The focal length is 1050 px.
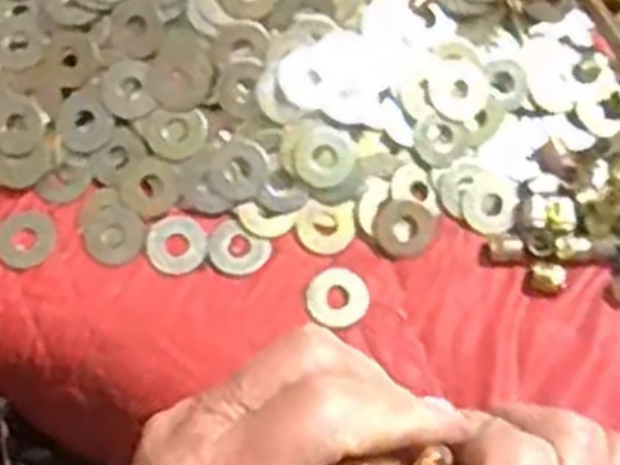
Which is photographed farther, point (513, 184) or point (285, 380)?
point (513, 184)

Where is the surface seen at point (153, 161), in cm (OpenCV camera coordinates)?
(-5.6, -2.6, 38.4)

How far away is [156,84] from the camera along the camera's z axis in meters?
0.38

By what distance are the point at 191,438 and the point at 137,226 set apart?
5.00 inches

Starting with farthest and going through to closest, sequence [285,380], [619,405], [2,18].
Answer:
[2,18], [619,405], [285,380]

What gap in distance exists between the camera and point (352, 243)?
381 mm

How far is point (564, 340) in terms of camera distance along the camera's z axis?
0.37m

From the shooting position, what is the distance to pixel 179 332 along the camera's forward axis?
0.38 metres

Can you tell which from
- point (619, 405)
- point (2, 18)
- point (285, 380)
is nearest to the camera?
point (285, 380)

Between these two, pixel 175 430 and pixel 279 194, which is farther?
pixel 279 194

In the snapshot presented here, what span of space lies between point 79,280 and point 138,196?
37 mm

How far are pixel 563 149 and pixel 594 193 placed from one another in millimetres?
20

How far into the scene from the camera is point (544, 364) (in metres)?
0.36

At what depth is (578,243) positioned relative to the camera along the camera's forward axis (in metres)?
0.37

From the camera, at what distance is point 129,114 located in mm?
387

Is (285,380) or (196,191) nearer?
(285,380)

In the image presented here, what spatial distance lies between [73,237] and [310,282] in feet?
0.28

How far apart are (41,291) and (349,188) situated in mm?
115

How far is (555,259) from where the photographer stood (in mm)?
369

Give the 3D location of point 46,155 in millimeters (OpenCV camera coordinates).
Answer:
(-96, -28, 390)

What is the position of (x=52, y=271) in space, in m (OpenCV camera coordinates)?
(-0.092, 0.014, 0.381)

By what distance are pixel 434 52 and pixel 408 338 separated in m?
0.10

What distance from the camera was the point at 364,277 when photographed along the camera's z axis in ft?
1.24
